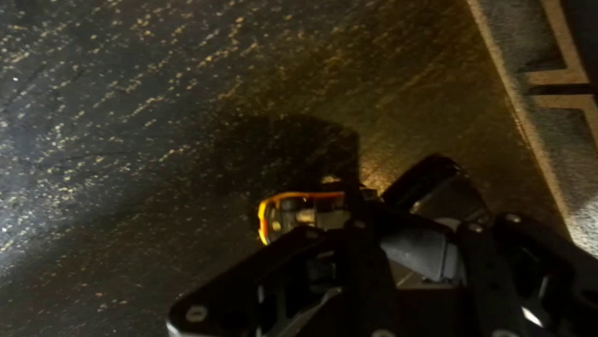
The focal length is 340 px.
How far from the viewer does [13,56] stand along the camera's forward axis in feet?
0.493

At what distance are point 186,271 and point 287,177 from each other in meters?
0.076

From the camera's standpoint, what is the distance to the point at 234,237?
0.632ft

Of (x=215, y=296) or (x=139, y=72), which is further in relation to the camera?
(x=139, y=72)

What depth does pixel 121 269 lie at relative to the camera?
181 mm

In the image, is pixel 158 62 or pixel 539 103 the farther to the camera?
pixel 539 103

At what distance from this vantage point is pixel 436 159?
212 millimetres

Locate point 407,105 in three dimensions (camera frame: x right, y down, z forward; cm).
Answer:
(6.2, -3.9, 20.2)

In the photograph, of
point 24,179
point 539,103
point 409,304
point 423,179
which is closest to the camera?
point 409,304

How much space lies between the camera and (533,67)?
67.8 centimetres

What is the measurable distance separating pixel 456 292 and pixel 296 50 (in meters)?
0.138

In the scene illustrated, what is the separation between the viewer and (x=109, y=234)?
0.576 feet

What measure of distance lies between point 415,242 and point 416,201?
87 millimetres

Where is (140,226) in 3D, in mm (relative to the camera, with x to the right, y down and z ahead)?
(-84, 29, 179)

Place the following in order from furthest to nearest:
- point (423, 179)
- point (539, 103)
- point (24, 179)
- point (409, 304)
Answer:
1. point (539, 103)
2. point (423, 179)
3. point (24, 179)
4. point (409, 304)

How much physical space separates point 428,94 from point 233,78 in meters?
0.114

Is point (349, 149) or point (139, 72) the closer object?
point (139, 72)

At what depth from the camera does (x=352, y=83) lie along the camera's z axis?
191mm

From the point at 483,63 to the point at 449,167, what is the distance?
0.222ft

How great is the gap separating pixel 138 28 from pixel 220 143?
0.065 meters

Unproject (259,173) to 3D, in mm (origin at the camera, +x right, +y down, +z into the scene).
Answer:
(-23, 1, 189)

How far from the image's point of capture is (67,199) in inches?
6.59

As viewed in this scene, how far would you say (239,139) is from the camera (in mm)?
182
